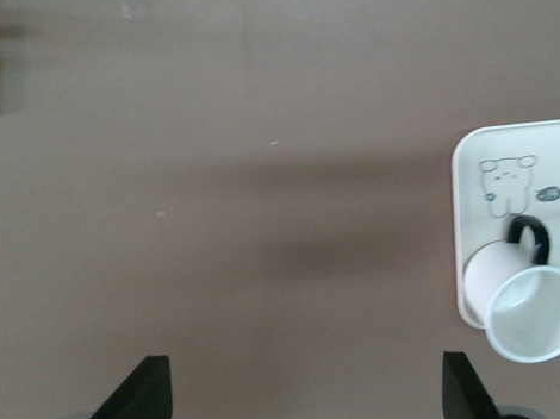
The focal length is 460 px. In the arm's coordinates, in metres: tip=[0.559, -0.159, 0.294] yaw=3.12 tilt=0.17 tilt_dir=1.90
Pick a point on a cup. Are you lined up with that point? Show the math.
Cup: at (529, 304)
Where the gripper would land: (309, 177)
Gap right in the image ≈ 0.225 m
Gap up in the image ≈ -0.138 m
Image right, in the arm's axes = (cos(yaw), sin(yaw)) = (cos(3.12), sin(3.12)) = (-1.000, 0.022)
Image up, in the arm's axes = (-sin(yaw), cos(yaw)) = (-0.022, -1.000)
Move = gap right × image right + gap up × image up = 0.225 × (-1.000, 0.022) + (-0.138) × (-0.022, -1.000) = (-0.222, 0.143) m
Target = tip + move = (0.559, -0.159) + (-0.222, 0.143) = (0.337, -0.016) m
Length of the move = √((-0.222)² + 0.143²) = 0.264 m
Lined up (within 0.02 m)? 0.264 ≥ 0.02, so no
